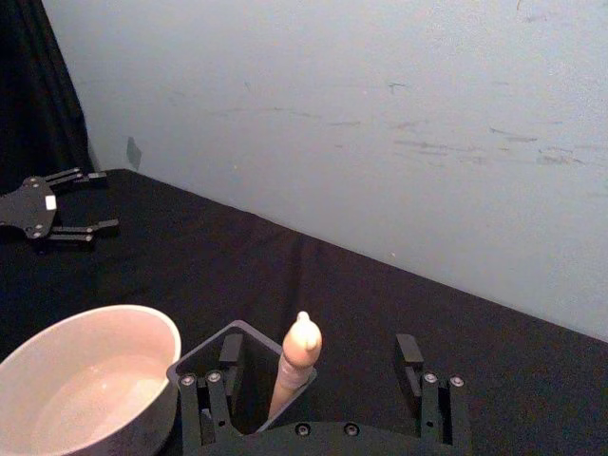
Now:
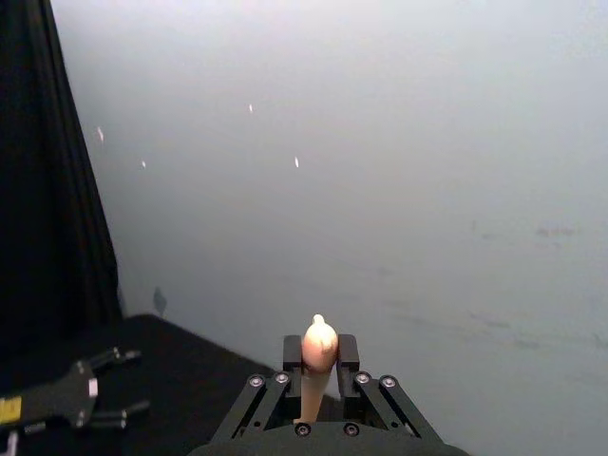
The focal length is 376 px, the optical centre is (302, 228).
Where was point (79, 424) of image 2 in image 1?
[36, 235]
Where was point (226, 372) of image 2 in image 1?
[207, 217]
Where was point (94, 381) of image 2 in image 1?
[52, 198]
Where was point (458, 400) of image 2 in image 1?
[458, 231]
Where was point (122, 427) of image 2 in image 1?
[87, 240]
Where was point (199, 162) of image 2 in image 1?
out of view
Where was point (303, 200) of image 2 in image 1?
out of view
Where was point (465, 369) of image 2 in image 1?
[472, 195]
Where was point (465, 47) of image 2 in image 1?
out of view
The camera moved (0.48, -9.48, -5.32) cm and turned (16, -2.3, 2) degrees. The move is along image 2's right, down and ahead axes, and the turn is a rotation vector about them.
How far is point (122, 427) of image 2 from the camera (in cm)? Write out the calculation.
In image 1: (87, 240)
Lens distortion: small
With the camera's turn undone = (87, 240) rotated by (-16, 2.3, -2) degrees = (99, 355)
Shift in y = 355 - 427 = -72 px
Pixels from centre = 355 - 228 = 127 px
Depth = (focal length · move down - pixels from centre · move ahead) / shift = (376 · (-9.48) - 127 · (-5.32)) / (-72) = (-3564.48 - (-675.64)) / (-72) = -2888.84 / (-72) = 40.1 cm
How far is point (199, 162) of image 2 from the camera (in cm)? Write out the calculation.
In image 1: out of view, so can't triangulate
Depth by eye ≈ 65.8 cm
